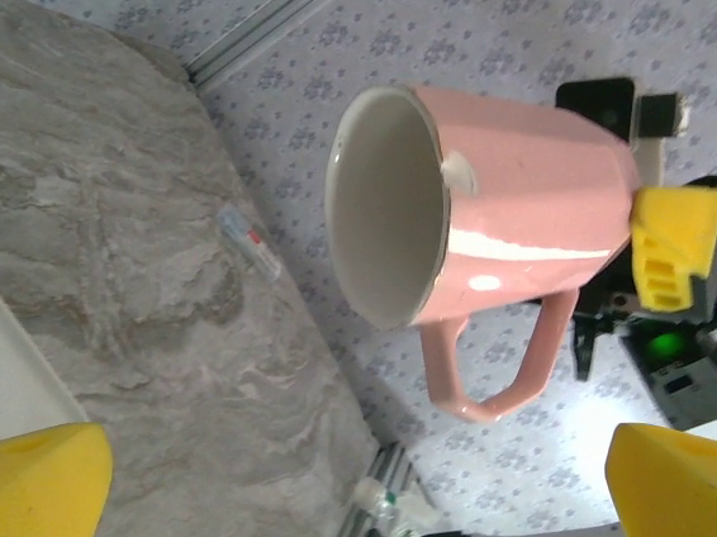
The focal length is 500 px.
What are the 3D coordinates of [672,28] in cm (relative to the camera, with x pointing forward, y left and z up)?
(66.8, -42.4, 32.4)

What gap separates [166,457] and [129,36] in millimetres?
569

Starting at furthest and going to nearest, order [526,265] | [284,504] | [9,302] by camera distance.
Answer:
1. [284,504]
2. [9,302]
3. [526,265]

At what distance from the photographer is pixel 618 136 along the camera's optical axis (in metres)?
0.26

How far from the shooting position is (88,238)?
1.537 feet

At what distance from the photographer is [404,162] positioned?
0.637 feet

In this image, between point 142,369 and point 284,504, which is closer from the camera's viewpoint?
point 142,369

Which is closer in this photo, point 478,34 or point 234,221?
point 234,221

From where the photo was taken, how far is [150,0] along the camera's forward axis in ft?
2.08

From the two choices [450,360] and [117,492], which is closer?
[450,360]

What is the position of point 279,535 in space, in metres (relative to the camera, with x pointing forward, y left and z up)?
(0.518, 0.083, -0.279)

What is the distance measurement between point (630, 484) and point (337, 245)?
133 mm

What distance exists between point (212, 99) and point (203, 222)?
0.33 m

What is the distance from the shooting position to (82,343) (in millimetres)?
414

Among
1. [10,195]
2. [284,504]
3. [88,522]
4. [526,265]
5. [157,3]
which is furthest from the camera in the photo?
[157,3]

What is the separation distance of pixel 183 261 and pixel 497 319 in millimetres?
488

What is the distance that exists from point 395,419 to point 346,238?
2.423 feet

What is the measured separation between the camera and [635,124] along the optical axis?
0.858ft

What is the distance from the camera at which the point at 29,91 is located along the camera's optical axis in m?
0.48

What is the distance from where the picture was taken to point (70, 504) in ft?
0.27

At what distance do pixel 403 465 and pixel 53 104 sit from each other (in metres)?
0.73

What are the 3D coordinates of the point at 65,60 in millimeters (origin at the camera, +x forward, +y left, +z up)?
(546, 330, 235)

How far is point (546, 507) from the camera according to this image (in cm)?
83.1
